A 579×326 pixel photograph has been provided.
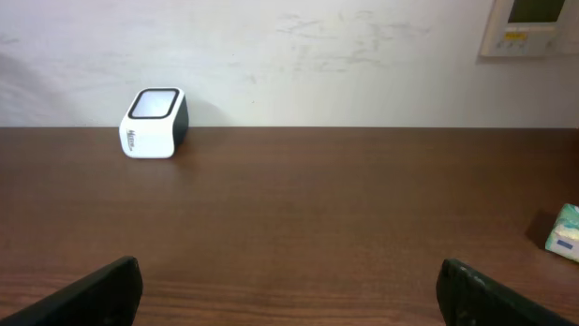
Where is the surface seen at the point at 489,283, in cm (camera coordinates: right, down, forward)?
(5.0, 3.0, 7.5)

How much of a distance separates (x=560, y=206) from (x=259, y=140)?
46.2 centimetres

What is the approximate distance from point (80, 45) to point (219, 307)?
56.7 cm

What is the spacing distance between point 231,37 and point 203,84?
107 millimetres

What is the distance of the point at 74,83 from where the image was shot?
0.602m

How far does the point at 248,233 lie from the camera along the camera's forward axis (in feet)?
1.160

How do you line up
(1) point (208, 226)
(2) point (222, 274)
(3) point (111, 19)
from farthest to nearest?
1. (3) point (111, 19)
2. (1) point (208, 226)
3. (2) point (222, 274)

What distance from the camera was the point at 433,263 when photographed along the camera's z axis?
313 millimetres

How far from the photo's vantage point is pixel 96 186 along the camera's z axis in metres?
0.443

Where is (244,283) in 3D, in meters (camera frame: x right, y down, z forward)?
(-0.043, 0.116, 0.293)

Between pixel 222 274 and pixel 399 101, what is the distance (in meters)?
0.474

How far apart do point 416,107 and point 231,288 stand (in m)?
0.499

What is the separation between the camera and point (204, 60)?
0.574m

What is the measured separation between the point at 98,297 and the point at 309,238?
0.286 meters

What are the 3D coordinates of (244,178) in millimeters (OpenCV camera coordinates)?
(-69, 23, 460)

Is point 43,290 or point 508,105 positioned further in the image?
point 508,105

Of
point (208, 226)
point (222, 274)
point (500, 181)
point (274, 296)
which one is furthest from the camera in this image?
point (500, 181)

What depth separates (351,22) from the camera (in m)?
0.534

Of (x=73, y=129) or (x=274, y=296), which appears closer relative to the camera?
(x=274, y=296)

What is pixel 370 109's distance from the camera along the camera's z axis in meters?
0.611

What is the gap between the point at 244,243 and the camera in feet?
1.120

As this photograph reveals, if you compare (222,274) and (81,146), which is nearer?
(222,274)

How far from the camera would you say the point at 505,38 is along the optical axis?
532mm
